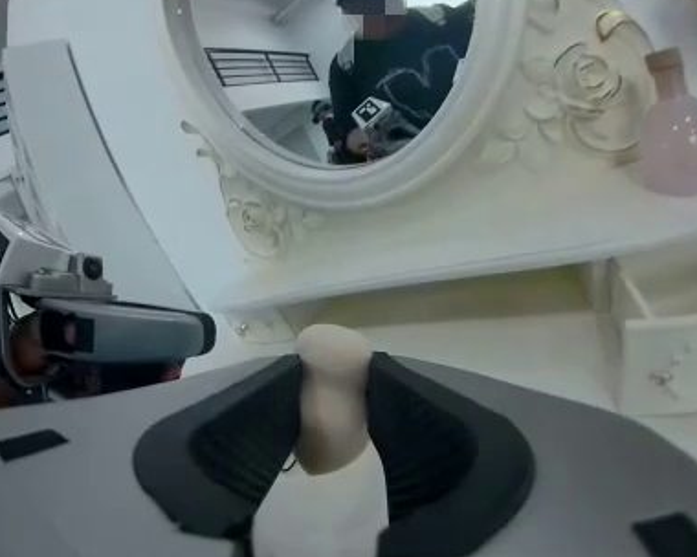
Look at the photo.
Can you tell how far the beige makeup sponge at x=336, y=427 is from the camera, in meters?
0.113 m or so.

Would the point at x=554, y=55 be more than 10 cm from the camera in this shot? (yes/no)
yes

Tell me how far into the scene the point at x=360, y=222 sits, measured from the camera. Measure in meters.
Estimated at 0.392 m.

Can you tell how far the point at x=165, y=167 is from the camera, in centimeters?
57.4 cm.

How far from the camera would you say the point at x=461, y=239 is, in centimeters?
Roughly 28.0 cm from the viewpoint.

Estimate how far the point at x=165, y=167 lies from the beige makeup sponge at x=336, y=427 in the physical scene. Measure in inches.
Best guess: 28.4 in.

